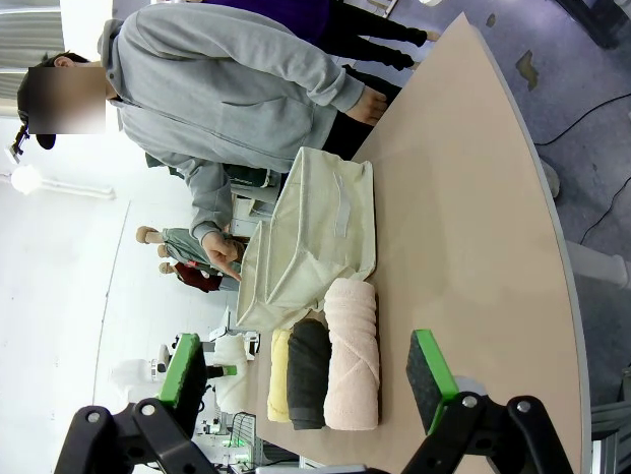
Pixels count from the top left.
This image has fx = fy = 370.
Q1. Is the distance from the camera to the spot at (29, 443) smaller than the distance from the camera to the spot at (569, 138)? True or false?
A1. false

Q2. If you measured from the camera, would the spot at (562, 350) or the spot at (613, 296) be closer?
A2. the spot at (562, 350)

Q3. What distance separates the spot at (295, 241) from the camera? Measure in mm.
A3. 754 millimetres

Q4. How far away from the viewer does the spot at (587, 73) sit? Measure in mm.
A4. 961 millimetres

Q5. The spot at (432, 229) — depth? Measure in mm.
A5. 454 millimetres

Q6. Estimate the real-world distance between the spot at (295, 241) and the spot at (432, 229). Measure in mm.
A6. 356 millimetres

